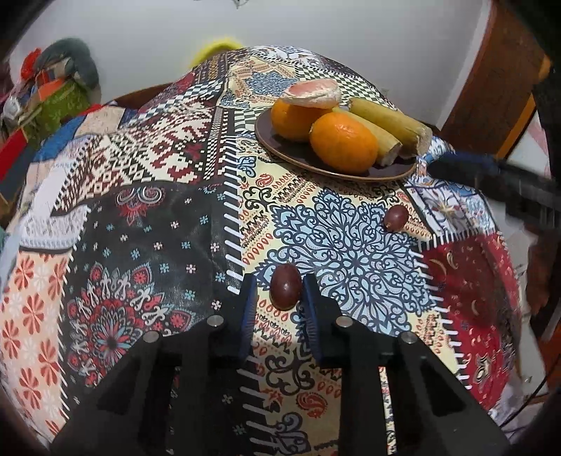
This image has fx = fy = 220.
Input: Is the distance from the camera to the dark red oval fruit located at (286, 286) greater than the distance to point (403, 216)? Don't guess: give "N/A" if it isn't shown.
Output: no
